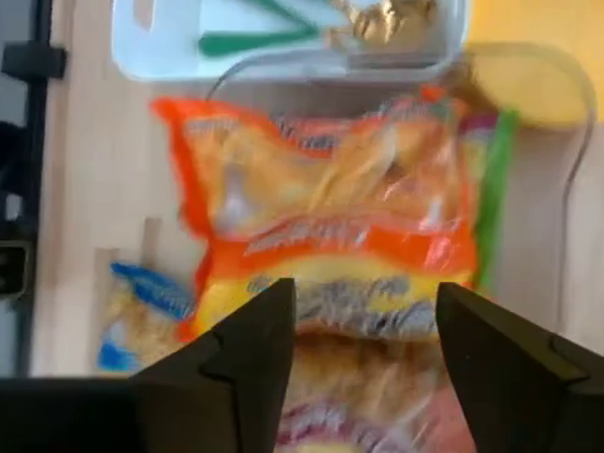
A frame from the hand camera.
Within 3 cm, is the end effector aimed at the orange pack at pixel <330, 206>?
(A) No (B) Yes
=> (B)
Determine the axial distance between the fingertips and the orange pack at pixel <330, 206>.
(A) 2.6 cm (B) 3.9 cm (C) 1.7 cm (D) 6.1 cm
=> (D)
